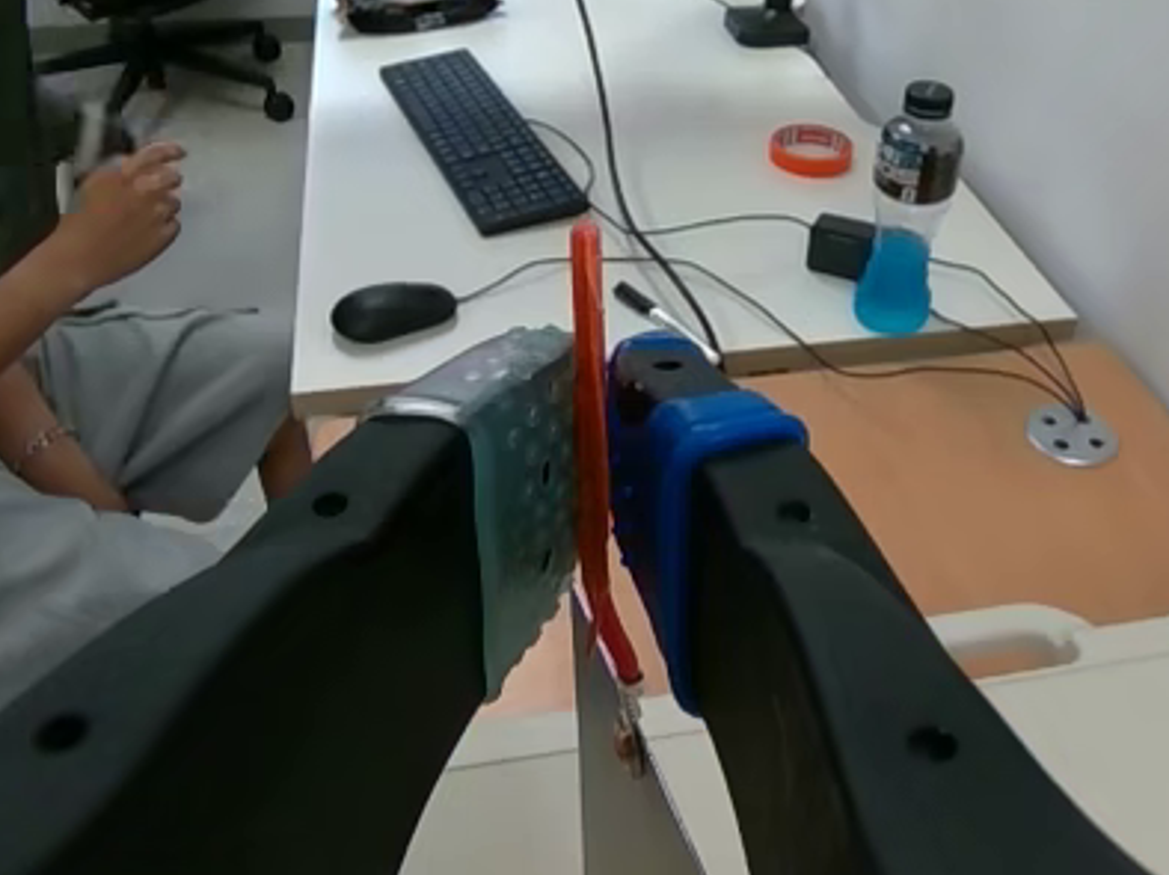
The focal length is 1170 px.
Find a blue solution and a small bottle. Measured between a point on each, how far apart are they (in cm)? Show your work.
Blue solution: at (891, 295), depth ≈ 101.4 cm
Small bottle: at (918, 164), depth ≈ 92.0 cm
Difference in the image plane ≈ 9.9 cm
Depth difference = 101.4 - 92.0 = 9.4 cm
Distance = sqrt(difference in the image plane^2 + depth difference^2) = sqrt(9.9^2 + 9.4^2) = 13.7 cm
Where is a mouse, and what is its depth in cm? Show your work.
Location: (399, 309)
Edges: (333, 325), (451, 296)
Span in pixels = sqrt((451 - 333)^2 + (325 - 296)^2) = 122 px
True span ≈ 10.1 cm
Depth = focal length * true span / span in pixels = 1170 * 10.1 / 122 = 96.9 cm
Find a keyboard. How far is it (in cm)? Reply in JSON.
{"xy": [496, 164], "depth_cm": 118.3}
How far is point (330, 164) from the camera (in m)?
1.19
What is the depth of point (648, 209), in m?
1.16
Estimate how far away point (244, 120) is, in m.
2.71
